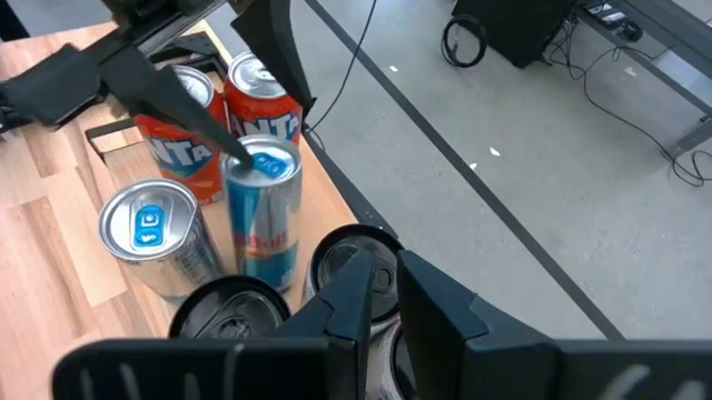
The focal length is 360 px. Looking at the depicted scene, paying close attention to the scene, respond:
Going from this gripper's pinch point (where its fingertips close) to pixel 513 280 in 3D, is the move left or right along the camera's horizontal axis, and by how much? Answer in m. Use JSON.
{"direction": "right", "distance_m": 0.657}

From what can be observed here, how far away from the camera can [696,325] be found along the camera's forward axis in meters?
1.55

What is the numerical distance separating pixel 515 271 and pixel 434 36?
5.018 feet

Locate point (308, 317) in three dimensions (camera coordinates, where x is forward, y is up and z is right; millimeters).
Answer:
(66, -21, -8)

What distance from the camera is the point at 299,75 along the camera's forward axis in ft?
0.77

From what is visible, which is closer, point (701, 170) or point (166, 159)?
point (166, 159)

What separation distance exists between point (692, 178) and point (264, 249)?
2.67 meters

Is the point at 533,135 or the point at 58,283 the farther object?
the point at 533,135

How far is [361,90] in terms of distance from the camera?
190.6 cm

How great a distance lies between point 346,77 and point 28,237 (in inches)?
66.51

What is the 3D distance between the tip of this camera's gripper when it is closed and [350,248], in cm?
8.7

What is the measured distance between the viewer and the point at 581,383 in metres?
0.04

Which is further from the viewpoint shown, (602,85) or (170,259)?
(602,85)

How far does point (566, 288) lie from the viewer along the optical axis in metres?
1.53

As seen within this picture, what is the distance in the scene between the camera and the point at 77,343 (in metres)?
0.40

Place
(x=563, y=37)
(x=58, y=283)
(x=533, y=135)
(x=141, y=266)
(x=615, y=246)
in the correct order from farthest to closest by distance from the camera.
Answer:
(x=563, y=37), (x=533, y=135), (x=615, y=246), (x=58, y=283), (x=141, y=266)

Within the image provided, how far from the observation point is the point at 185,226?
0.20m

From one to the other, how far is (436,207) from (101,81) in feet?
5.04

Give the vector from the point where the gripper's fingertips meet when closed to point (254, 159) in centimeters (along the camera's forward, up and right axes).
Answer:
(12.0, 4.6, -7.3)

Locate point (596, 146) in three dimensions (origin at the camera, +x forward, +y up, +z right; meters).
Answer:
(2.018, 0.320, 1.372)

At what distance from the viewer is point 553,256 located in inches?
62.84

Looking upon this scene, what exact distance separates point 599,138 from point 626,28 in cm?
77.8

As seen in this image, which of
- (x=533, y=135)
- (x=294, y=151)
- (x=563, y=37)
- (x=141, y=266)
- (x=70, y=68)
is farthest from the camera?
(x=563, y=37)

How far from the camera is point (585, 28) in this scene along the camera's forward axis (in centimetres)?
251.2

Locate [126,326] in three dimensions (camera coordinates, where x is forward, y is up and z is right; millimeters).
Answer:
(420, -144, -265)

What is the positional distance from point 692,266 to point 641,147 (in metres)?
0.73

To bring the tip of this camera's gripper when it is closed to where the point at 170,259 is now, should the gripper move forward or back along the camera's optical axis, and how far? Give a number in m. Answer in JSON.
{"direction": "forward", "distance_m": 0.088}
